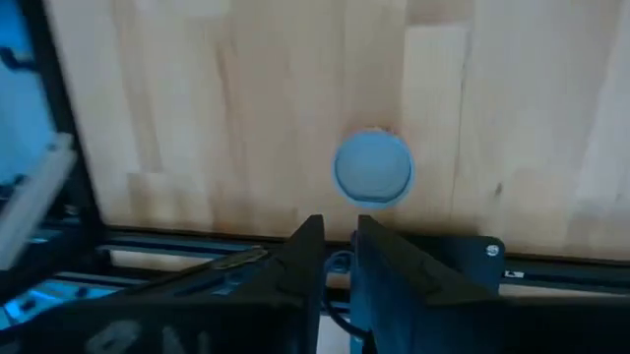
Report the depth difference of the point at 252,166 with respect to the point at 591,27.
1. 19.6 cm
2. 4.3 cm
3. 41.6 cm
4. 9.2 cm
4. 9.2 cm
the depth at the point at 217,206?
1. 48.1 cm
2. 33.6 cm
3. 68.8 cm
2. 33.6 cm
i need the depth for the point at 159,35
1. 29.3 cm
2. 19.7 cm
1. 29.3 cm
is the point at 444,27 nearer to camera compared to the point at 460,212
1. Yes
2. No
1. Yes
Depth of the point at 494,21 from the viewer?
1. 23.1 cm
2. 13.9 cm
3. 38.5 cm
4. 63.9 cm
1. 23.1 cm
